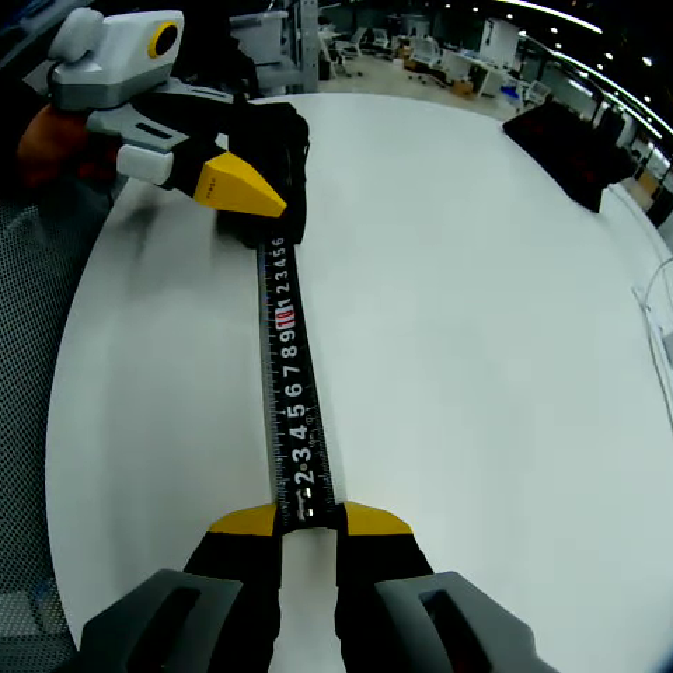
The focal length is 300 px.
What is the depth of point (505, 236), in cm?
18.4
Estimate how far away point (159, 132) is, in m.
0.119
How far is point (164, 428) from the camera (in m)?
0.136
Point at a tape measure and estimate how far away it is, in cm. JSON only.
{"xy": [296, 438], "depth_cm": 11.6}
